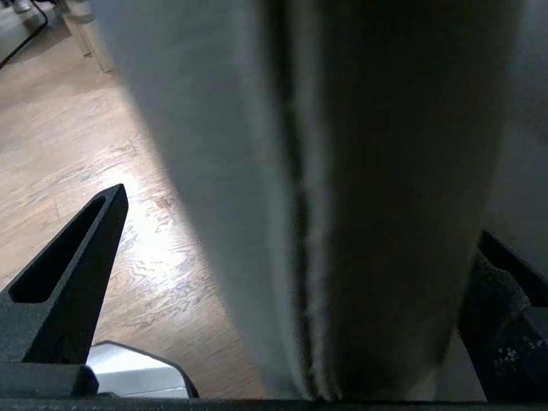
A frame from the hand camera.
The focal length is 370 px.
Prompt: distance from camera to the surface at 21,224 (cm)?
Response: 101.6 cm

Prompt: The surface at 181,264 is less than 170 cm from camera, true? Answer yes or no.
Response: Yes

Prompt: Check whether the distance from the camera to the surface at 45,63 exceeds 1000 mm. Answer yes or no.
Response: Yes

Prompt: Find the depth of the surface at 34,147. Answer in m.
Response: 1.265 m

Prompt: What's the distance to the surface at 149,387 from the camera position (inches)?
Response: 18.8 in

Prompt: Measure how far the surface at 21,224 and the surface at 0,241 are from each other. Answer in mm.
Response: 72 mm

